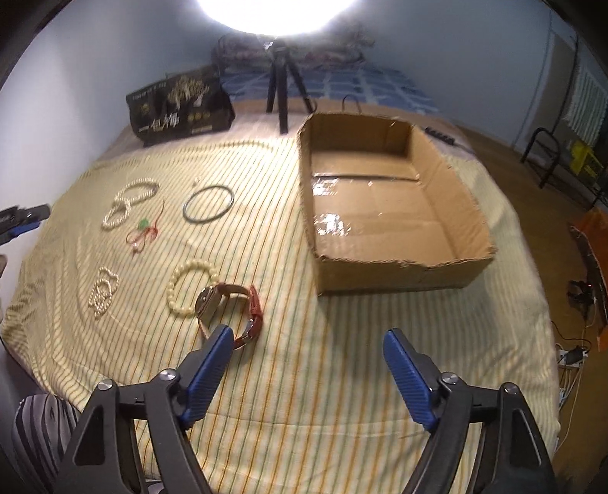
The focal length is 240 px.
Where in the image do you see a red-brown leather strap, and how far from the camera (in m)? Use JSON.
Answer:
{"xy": [231, 306], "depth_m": 0.207}

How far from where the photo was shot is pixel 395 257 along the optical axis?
0.745ft

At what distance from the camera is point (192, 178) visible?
0.331 meters

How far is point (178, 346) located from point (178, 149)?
37.7cm

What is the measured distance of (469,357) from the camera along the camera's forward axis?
0.163 meters

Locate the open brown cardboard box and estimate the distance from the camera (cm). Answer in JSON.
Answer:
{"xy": [439, 189], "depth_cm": 25.9}

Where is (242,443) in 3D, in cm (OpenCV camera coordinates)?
(-4.9, 15.2, 13.3)

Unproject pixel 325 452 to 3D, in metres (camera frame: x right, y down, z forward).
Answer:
(0.016, 0.155, 0.129)

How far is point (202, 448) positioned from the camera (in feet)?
0.418

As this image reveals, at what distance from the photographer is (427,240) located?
240 mm

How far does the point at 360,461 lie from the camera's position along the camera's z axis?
12.2 centimetres

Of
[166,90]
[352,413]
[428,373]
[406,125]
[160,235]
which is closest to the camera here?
[428,373]

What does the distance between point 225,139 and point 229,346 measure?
1.370ft

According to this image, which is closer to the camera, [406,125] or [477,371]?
[477,371]

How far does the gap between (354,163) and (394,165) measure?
6.2cm

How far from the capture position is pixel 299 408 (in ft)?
0.501

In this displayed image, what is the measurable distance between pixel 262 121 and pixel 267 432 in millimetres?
521

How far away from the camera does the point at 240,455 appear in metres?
0.127

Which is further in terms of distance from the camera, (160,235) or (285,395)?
(160,235)
